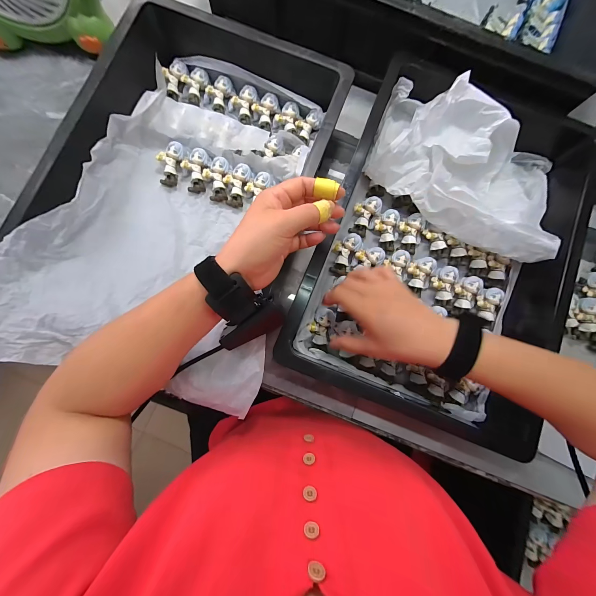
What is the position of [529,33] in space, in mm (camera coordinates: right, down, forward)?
(388, -444, 441)

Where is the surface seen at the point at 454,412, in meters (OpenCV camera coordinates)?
(0.207, 0.152, 0.345)

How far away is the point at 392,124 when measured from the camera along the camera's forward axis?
401 millimetres

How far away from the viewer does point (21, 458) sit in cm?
20.4

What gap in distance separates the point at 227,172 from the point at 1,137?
1.215ft

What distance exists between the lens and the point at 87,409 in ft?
0.741

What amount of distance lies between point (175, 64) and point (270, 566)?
1.948 feet

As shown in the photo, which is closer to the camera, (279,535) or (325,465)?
(279,535)

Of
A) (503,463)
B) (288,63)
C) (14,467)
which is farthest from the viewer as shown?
(288,63)

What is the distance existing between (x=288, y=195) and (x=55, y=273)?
0.304 metres

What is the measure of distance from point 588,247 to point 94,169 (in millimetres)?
742

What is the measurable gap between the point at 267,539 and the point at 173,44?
59.4 cm

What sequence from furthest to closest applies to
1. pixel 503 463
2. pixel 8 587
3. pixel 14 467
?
pixel 503 463, pixel 14 467, pixel 8 587

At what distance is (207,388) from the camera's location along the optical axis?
0.267 metres

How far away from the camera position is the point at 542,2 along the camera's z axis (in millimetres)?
449

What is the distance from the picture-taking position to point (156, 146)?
38.4 cm

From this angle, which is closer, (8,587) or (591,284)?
(8,587)

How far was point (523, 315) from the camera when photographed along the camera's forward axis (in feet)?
1.234

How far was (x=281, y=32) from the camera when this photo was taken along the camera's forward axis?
0.425m

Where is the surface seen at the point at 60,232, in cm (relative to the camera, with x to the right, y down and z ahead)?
(-29.1, -8.0, 31.6)

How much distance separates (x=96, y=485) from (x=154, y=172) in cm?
39.2

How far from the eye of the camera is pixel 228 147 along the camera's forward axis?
1.258 ft

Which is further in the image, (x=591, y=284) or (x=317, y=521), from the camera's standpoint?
(x=591, y=284)
